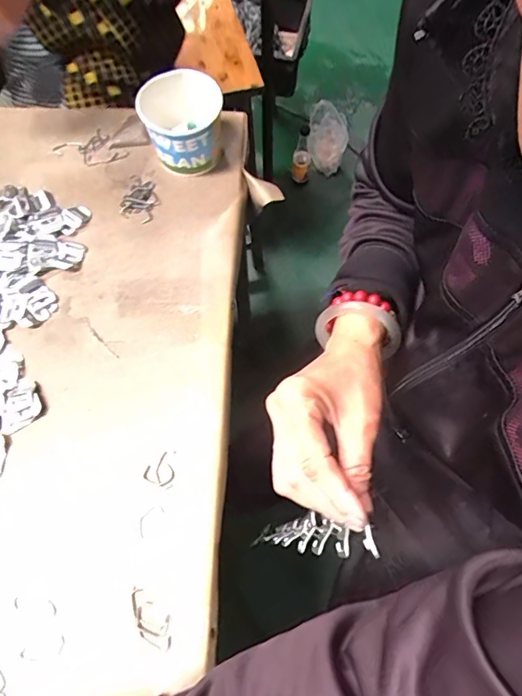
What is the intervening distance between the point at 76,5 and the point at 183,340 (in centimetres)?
46.1

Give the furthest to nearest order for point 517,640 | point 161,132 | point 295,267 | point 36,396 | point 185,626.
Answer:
point 295,267 > point 161,132 > point 36,396 > point 185,626 > point 517,640

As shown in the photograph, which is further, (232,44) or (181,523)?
(232,44)

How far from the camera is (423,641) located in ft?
0.779

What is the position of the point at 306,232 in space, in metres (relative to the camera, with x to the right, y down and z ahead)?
(0.149, -0.379, 1.465)

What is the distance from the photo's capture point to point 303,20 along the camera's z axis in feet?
3.956

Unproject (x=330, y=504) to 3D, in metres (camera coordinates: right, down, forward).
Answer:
(0.039, 0.087, 0.249)

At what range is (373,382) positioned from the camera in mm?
280

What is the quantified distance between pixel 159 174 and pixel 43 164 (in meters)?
0.148

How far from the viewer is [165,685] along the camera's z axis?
36.2cm

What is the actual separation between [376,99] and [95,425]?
6.287ft

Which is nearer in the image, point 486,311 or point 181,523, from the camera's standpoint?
point 486,311

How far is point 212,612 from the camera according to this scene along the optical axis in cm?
38.9

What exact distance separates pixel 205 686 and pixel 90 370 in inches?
11.65

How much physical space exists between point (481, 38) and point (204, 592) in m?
0.422

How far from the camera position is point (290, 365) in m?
1.344

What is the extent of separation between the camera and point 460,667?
214mm

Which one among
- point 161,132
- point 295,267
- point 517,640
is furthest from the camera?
point 295,267

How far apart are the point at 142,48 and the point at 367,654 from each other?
2.501 ft

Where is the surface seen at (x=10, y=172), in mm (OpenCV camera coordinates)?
(-310, -218, 554)

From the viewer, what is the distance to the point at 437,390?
0.992 feet

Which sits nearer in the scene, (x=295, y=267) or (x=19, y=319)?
(x=19, y=319)

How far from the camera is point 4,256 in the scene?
0.491 meters
